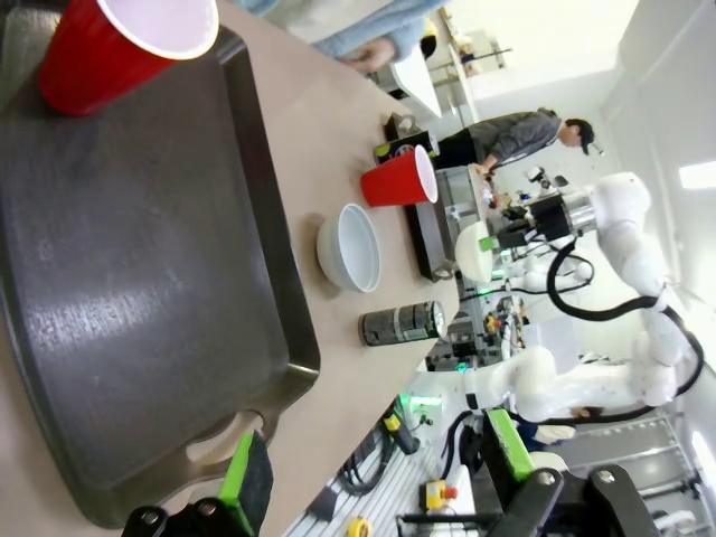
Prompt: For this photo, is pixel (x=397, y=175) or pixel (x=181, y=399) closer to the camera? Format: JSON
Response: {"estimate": "pixel (x=181, y=399)"}

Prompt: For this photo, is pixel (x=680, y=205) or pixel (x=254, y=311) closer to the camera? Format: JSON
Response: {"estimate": "pixel (x=254, y=311)"}

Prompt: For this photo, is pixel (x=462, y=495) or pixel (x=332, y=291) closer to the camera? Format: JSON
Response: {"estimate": "pixel (x=332, y=291)"}

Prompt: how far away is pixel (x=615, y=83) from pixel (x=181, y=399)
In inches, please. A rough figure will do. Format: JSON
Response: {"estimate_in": 175}

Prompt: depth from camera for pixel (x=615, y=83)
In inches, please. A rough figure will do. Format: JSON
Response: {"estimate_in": 122}

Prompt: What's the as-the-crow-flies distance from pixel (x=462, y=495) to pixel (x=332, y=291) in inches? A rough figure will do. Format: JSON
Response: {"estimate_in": 37}

